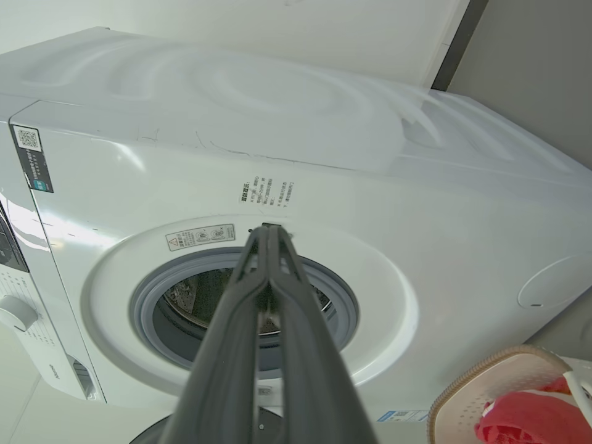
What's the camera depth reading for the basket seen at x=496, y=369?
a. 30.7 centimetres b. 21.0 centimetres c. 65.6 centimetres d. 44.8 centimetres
d
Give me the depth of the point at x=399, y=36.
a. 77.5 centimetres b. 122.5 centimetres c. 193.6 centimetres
a
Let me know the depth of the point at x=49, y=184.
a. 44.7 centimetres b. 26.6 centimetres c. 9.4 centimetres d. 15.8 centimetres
b
